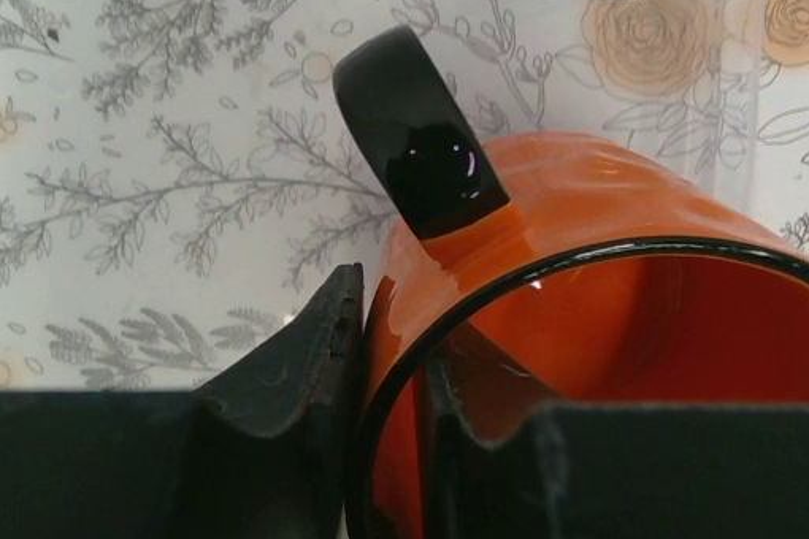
The straight-line distance between the orange mug at <651, 301> and the handle at <403, 116> is 10.3 centimetres.
By my estimate, the orange mug at <651, 301> is 16.8 centimetres from the camera.
Tip to tip, the handle at <403, 116> measures about 3.1 centimetres.
